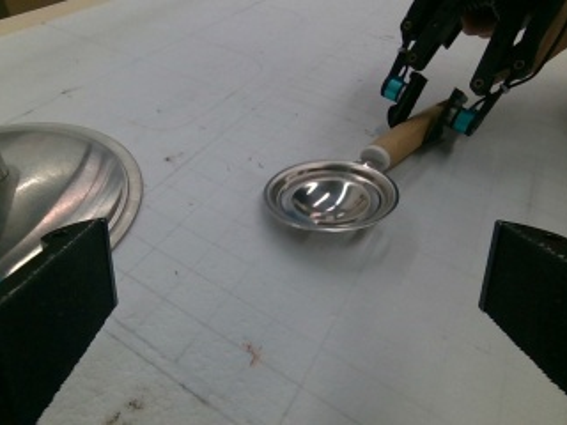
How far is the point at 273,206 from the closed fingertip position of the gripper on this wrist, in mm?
101

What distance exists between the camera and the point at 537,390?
0.540 ft

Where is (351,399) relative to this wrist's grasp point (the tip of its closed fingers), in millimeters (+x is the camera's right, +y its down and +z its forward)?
(24, 65, 37)

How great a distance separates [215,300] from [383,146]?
0.459 feet

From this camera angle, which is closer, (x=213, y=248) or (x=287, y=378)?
(x=287, y=378)

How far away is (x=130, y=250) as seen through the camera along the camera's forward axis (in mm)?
187

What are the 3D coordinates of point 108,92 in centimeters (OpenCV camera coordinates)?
(-13.6, -9.3, 29.0)

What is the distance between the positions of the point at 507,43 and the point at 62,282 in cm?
26.1

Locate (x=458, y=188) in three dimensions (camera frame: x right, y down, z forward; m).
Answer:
(0.112, -0.015, 0.255)

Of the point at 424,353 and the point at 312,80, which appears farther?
the point at 312,80

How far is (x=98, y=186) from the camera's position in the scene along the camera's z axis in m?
0.21

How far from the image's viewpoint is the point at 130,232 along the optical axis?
0.642 ft

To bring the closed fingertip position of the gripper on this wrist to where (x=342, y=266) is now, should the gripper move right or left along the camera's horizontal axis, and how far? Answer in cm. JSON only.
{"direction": "right", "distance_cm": 2.8}

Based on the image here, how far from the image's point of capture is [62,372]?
0.228 feet

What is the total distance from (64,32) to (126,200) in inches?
10.15

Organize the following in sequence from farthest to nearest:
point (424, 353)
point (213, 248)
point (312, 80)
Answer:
point (312, 80) → point (213, 248) → point (424, 353)

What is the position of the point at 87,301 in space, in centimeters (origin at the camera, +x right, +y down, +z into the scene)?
(-4.2, 1.9, 7.9)

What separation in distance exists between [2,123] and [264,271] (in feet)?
0.70

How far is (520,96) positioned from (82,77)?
38.5cm

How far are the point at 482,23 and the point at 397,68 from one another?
0.07 metres

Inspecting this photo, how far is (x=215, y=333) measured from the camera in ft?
0.53

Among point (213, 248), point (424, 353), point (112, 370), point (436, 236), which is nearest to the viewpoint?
point (112, 370)

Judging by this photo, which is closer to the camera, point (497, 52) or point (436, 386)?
point (436, 386)

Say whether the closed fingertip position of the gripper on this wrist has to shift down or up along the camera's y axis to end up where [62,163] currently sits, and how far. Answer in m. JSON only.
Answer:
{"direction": "up", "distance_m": 0.036}

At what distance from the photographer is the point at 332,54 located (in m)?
0.39

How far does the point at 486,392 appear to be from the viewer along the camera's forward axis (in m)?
0.16

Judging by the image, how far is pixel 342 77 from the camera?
351 mm
